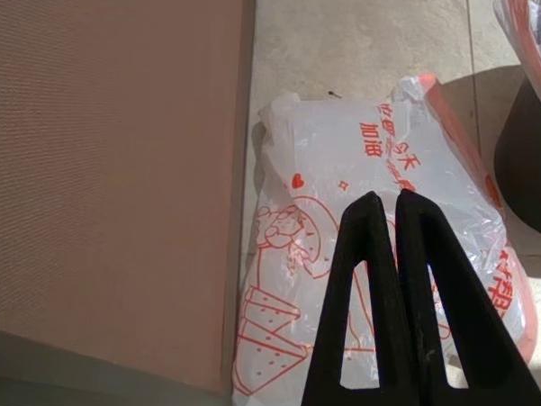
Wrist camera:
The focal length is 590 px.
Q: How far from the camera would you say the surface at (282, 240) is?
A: Around 62.5 cm.
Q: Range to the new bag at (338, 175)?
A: Around 61.6 cm.
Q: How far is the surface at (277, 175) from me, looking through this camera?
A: Around 65.2 cm.
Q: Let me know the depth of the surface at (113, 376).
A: Around 33.8 cm.
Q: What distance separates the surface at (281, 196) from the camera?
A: Around 64.7 cm.
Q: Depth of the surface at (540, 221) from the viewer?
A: Around 67.4 cm.
